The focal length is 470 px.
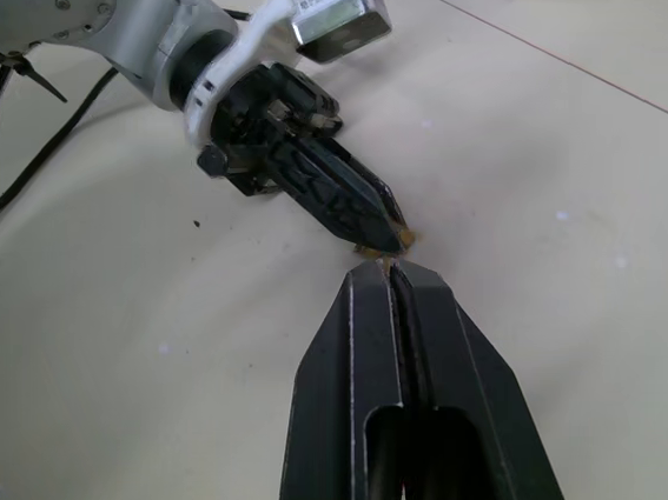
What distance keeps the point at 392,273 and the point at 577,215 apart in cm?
17.5

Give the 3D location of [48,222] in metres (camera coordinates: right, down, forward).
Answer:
(-0.160, -0.015, 0.259)

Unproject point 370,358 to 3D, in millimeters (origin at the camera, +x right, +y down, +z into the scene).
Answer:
(5, 15, 66)

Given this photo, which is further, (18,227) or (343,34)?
(18,227)

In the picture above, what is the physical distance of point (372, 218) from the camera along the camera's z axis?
0.649ft

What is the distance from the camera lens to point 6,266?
24.8cm

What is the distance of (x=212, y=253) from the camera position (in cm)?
23.6

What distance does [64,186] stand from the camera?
0.271m

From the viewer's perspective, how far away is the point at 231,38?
0.736ft

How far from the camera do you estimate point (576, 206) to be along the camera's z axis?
0.226 meters

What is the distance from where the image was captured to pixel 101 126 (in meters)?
0.291

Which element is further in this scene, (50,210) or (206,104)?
(50,210)

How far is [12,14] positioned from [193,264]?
0.128m

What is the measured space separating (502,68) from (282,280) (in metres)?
0.185

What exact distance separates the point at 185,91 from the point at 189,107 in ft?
0.049

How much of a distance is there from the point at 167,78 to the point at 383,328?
0.198 metres

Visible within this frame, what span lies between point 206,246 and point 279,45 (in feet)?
0.340

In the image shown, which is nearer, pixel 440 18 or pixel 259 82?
pixel 259 82

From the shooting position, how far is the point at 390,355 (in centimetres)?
6.6

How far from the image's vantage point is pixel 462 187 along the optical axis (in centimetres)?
23.8

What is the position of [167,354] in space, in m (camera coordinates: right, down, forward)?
(-0.076, 0.048, 0.213)
